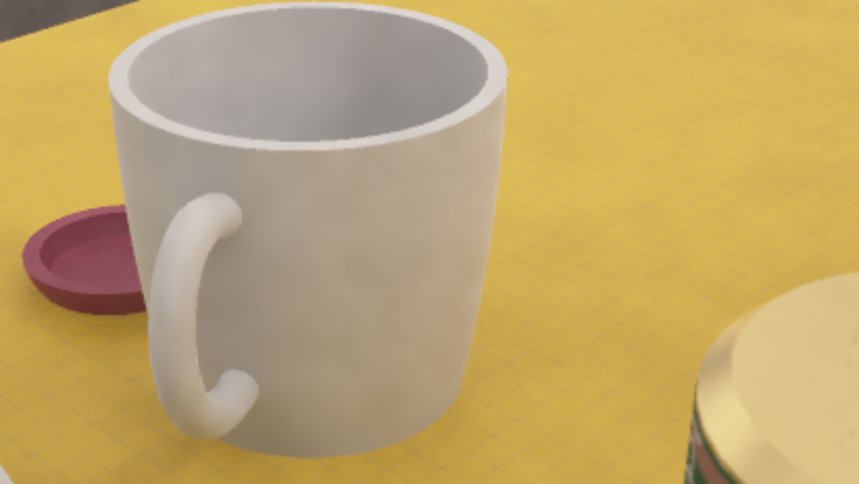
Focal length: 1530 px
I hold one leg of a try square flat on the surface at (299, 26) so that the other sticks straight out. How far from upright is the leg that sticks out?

~89 deg

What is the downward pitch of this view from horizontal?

~28 deg

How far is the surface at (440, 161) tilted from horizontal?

~89 deg

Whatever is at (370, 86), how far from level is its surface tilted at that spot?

~87 deg

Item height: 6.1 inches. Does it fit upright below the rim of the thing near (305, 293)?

no

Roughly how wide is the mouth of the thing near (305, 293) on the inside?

~3.3 inches

